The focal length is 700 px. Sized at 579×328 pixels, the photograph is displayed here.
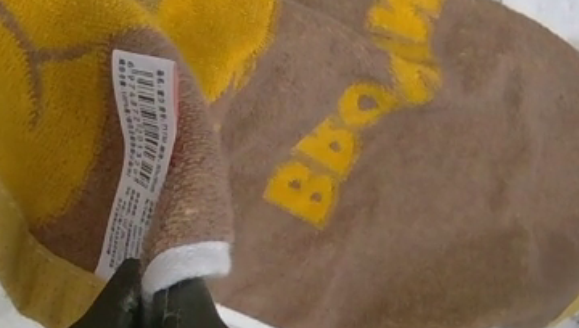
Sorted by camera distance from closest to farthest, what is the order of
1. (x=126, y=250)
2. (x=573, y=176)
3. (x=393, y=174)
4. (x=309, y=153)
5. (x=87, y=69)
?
(x=126, y=250) → (x=87, y=69) → (x=309, y=153) → (x=393, y=174) → (x=573, y=176)

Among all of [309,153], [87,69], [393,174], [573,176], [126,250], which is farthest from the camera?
[573,176]

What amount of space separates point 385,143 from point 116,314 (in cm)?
25.2

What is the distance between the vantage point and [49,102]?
7.31 inches

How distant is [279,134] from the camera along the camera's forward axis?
30.7 centimetres

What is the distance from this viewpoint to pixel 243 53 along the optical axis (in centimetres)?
26.6

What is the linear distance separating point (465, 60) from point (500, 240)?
102 mm

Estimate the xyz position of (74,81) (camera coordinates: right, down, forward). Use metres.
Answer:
(-0.058, -0.023, 0.184)

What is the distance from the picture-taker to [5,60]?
0.185 metres

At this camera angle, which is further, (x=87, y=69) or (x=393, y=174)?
(x=393, y=174)

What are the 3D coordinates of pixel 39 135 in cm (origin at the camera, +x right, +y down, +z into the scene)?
(-6.9, -0.8, 18.5)

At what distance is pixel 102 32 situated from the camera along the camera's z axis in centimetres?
18.4

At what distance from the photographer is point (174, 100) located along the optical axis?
0.157m

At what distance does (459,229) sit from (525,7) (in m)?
0.123

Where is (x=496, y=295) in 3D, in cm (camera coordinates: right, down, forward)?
(10.8, 7.0, 38.6)

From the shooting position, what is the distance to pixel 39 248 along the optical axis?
184 mm

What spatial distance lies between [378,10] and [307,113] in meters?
0.059

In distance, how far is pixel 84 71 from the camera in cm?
18.4

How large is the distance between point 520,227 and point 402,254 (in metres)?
0.080

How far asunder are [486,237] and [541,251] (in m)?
0.041

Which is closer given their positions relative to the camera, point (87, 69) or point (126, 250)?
point (126, 250)

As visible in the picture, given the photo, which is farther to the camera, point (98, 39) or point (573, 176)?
point (573, 176)

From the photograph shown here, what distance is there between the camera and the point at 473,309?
1.242ft
